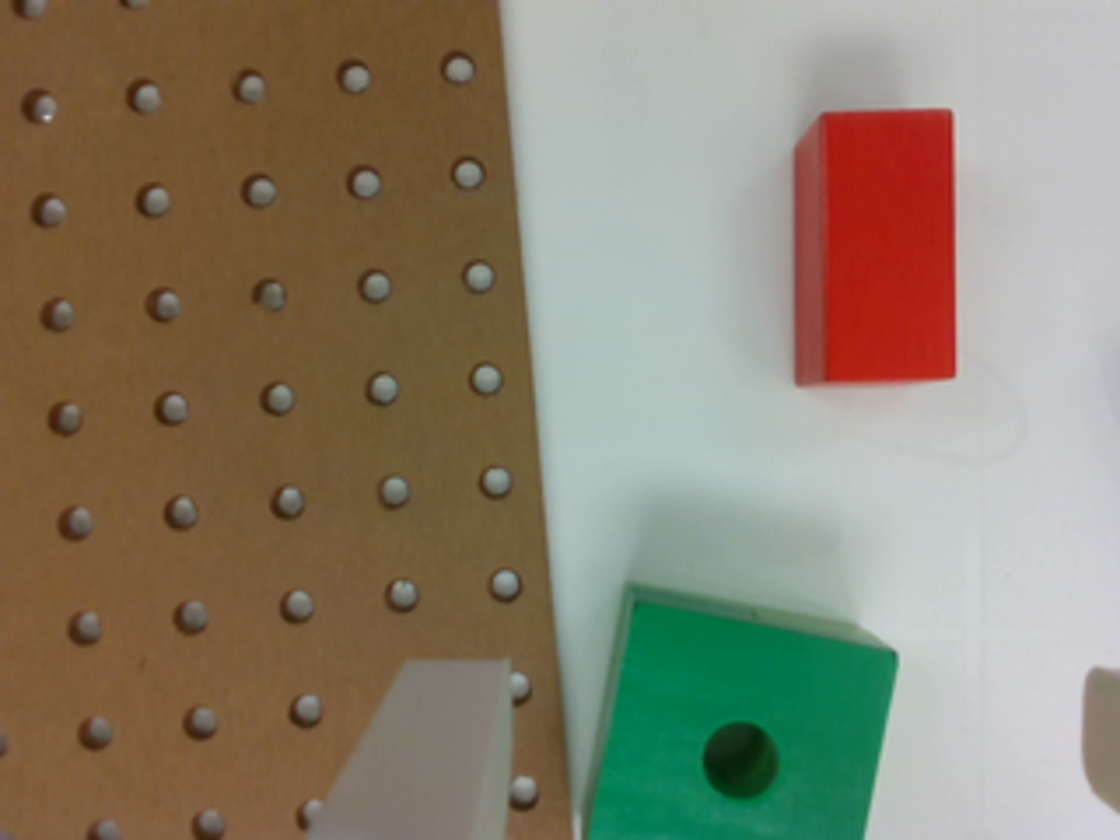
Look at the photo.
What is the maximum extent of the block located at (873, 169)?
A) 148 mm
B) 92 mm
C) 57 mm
C
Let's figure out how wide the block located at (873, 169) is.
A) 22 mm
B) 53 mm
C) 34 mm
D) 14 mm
C
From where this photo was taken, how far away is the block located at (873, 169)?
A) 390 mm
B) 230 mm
B
